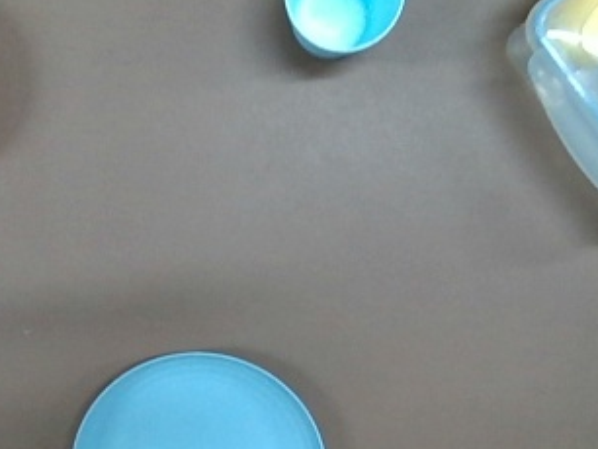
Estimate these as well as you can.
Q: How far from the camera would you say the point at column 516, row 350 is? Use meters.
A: 0.599
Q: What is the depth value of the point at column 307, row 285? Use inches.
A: 23.1
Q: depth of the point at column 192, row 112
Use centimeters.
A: 57.6
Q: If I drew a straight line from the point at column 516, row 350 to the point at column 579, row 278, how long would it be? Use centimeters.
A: 7.2
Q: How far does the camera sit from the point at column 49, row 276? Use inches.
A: 22.6
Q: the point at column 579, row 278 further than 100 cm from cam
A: no
